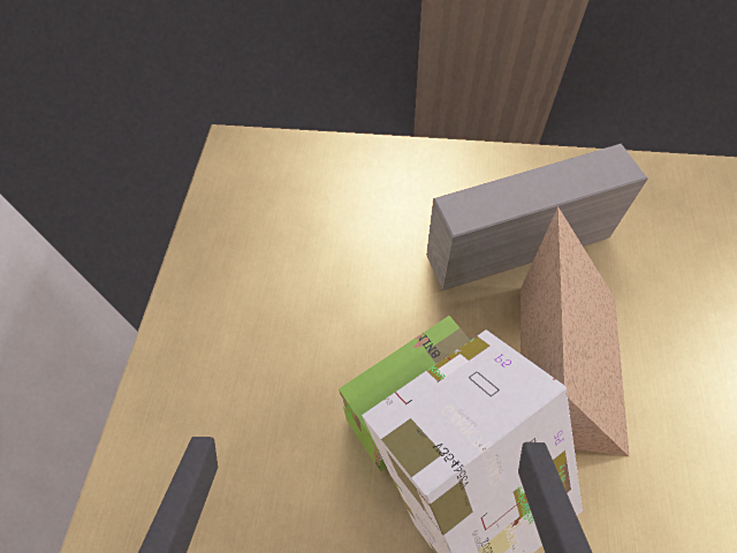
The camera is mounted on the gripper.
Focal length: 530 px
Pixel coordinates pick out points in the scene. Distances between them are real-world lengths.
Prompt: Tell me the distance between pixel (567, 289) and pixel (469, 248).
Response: 6.4 cm

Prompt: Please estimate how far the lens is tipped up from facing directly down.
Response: 30 degrees

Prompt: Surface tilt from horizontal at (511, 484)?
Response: 61 degrees

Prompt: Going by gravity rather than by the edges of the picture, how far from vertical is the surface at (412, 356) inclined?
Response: 90 degrees

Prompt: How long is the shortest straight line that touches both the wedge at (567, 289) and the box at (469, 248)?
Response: 1.4 cm

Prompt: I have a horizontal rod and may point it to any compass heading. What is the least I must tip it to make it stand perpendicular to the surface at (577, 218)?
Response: 0 degrees

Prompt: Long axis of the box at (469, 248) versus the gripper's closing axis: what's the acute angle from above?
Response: 19 degrees

